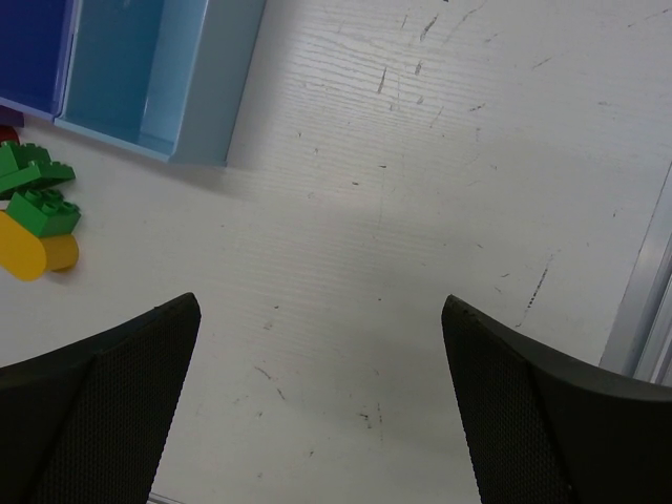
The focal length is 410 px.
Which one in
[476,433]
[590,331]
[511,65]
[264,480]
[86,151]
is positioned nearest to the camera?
[476,433]

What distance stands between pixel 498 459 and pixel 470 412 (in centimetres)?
1.9

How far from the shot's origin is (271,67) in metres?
0.28

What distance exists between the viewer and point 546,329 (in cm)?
28.3

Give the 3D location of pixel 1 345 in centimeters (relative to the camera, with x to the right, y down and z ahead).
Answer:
(-29.5, 7.7, 35.9)

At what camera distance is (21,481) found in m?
0.07

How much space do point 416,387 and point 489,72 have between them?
22.3 centimetres

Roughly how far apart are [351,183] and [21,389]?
24.1cm

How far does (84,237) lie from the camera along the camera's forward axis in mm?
328

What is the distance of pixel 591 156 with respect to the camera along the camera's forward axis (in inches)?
10.25

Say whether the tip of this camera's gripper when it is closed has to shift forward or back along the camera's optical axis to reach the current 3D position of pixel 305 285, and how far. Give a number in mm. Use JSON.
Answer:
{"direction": "forward", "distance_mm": 156}

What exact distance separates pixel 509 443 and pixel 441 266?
20.1 cm

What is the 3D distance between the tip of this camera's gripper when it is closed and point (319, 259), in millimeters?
152

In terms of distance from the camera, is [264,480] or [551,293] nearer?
[551,293]

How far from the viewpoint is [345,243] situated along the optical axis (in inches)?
11.62

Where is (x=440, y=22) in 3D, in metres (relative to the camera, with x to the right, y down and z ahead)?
(0.067, -0.151, 0.261)

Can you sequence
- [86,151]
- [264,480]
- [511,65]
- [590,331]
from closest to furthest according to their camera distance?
[511,65], [590,331], [86,151], [264,480]

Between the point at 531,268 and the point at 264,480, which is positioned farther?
the point at 264,480

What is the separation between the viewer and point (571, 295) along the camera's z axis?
0.28 metres

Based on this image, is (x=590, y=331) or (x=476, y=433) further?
(x=590, y=331)

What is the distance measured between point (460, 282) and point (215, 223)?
183 mm

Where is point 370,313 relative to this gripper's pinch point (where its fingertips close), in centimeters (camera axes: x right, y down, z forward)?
(3.1, 2.4, 15.2)

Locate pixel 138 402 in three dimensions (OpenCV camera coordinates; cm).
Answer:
(-5.1, 3.7, 10.5)

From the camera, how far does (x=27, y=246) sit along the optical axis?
30.2 cm

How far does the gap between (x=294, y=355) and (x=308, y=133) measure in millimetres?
165

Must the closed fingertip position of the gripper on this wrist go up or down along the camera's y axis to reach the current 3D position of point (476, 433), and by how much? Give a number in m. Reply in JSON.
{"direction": "down", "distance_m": 0.032}

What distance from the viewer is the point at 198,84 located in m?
0.23
